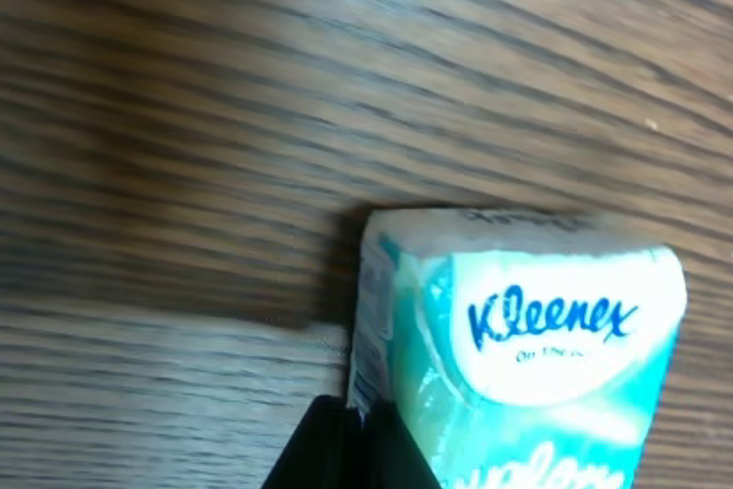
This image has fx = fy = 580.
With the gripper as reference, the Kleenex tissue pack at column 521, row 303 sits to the right.
